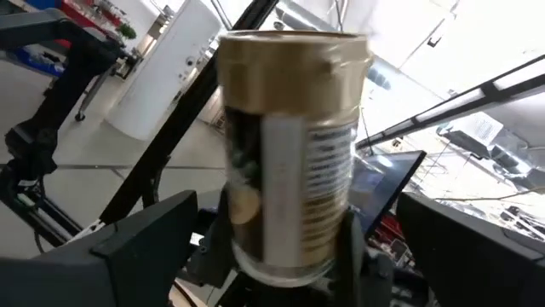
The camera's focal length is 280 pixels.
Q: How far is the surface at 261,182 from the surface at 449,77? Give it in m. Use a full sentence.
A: The actual distance between the surface at 261,182 and the surface at 449,77 is close to 3.68 metres.
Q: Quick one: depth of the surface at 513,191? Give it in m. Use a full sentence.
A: Seen from the camera, the surface at 513,191 lies at a depth of 3.83 metres.
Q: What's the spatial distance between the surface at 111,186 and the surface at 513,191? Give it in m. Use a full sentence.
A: The distance from the surface at 111,186 to the surface at 513,191 is 5.08 metres.
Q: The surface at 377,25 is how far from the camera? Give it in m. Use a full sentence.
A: The z-distance from the camera to the surface at 377,25 is 3.09 metres.
